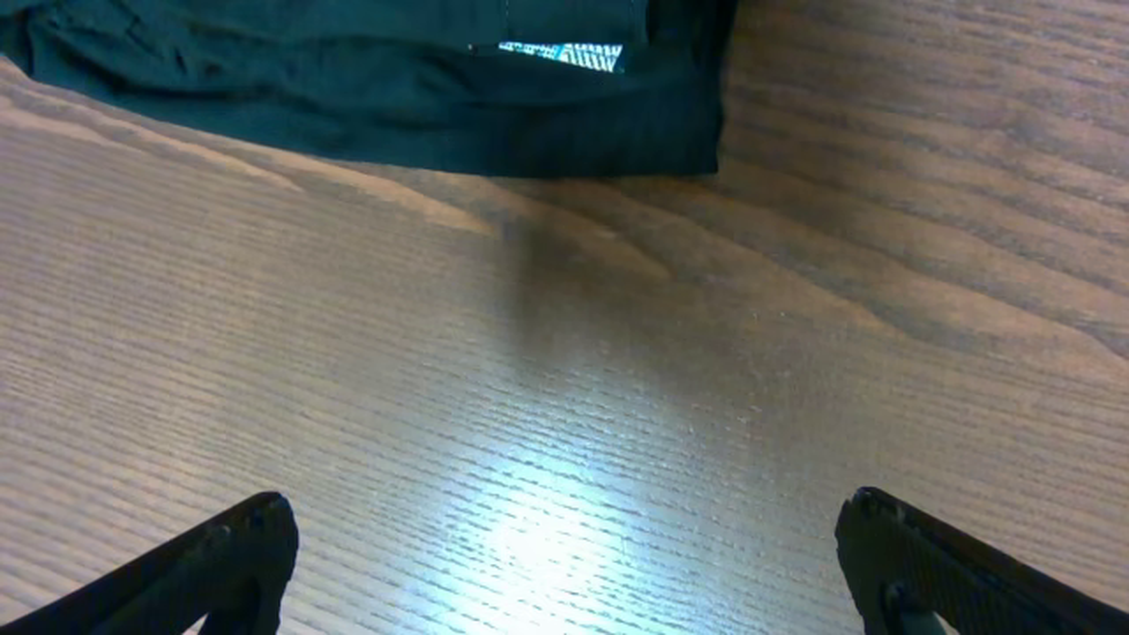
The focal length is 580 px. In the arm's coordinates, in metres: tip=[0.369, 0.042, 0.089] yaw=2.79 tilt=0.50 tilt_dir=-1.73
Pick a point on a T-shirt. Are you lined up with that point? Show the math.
T-shirt: at (484, 87)
Going straight down, the gripper lands at: (595, 429)
Error right in the image ≈ -0.037 m
Error up in the image ≈ 0.111 m
Image right, in the arm's axes = (cos(yaw), sin(yaw)) = (cos(2.79), sin(2.79)) = (-0.939, 0.344)
Image up, in the arm's axes = (-sin(yaw), cos(yaw)) = (-0.344, -0.939)
Move = error right × image right + error up × image up = -0.037 × (-0.939, 0.344) + 0.111 × (-0.344, -0.939) = (-0.003, -0.117) m
Goal = tip + move = (0.369, 0.042) + (-0.003, -0.117) = (0.366, -0.075) m
Distance to move = √((-0.003)² + (-0.117)²) = 0.117 m
Lined up (within 0.02 m)? 0.117 ≥ 0.02, so no
